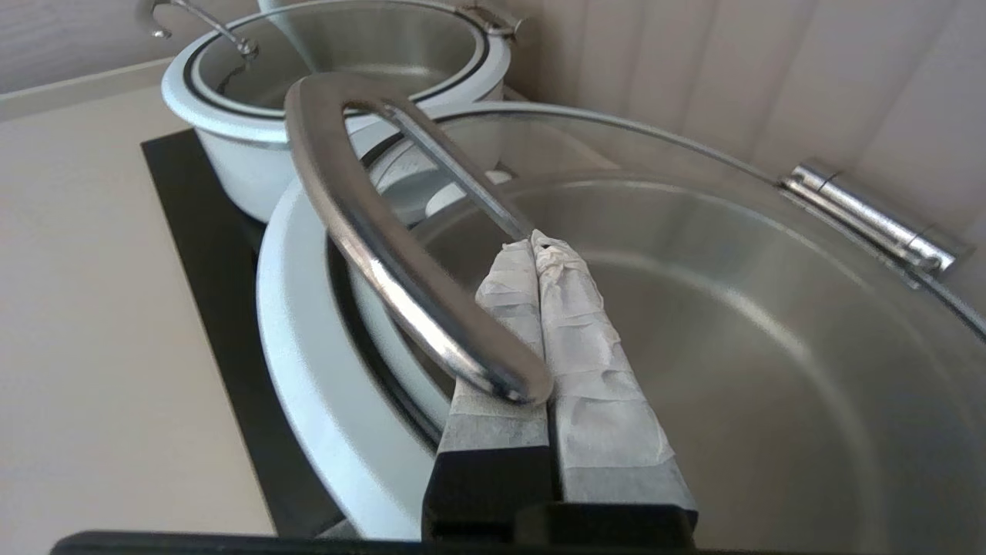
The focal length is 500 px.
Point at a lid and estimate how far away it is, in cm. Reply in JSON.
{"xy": [405, 43], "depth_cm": 61.0}
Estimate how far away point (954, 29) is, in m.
0.29
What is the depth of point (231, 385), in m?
0.38
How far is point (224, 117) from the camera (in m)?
0.41
